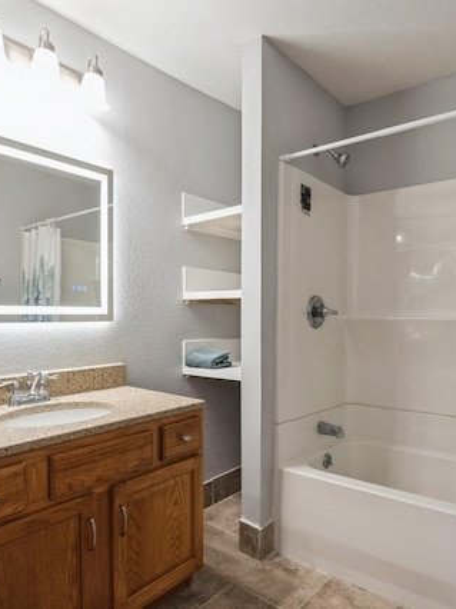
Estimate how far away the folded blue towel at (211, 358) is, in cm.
232.0
